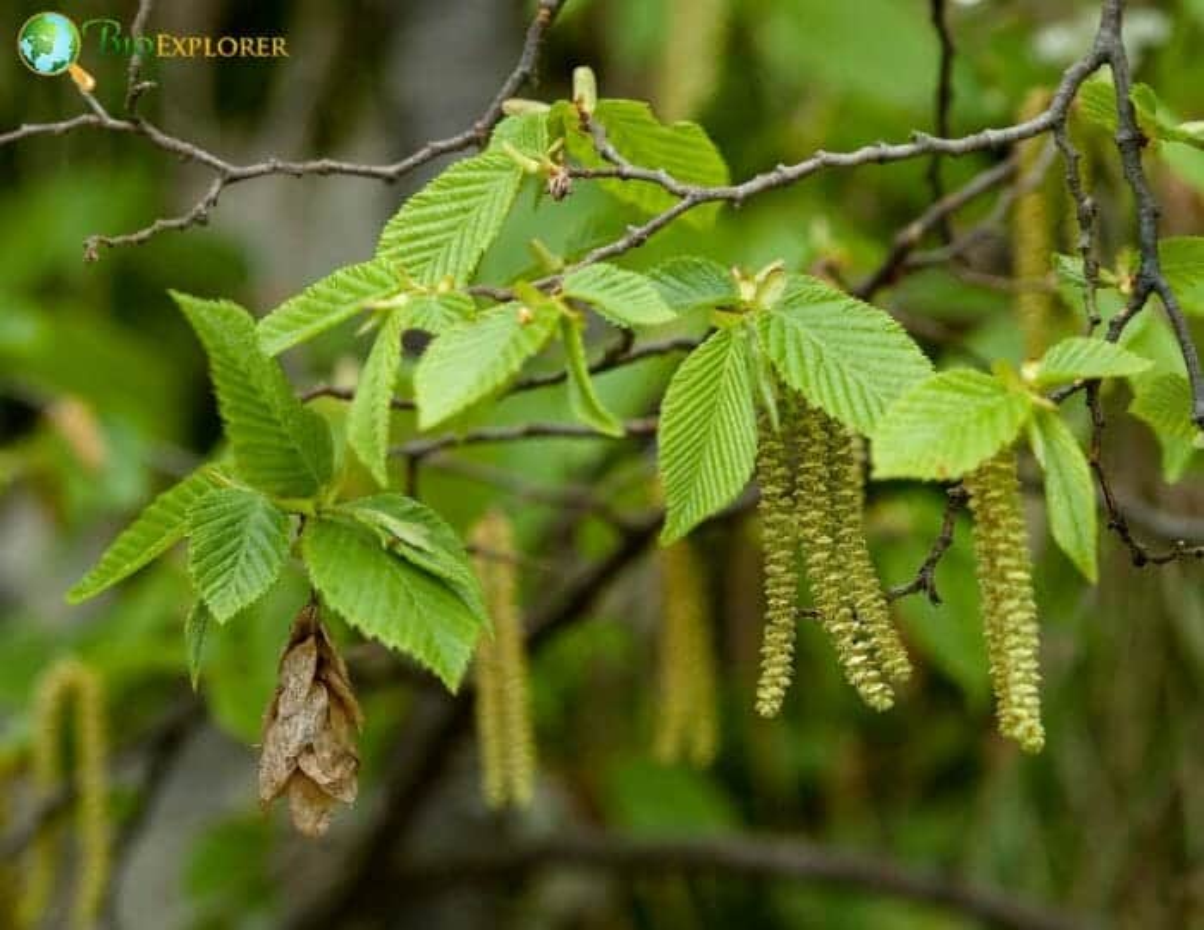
Measure the green leaf at pixel (707,432) for me, longest side. (in millimetres) Tell me briefly.
Somewhere around 34 millimetres.
The green leaf at pixel (707,432) width (millimetres)? Tell me briefly.
Just about 16 millimetres.
Please tell me the depth of the green leaf at pixel (707,432) as seen from the camera. (in millimetres) Tell me briefly.
Maybe 427 millimetres.
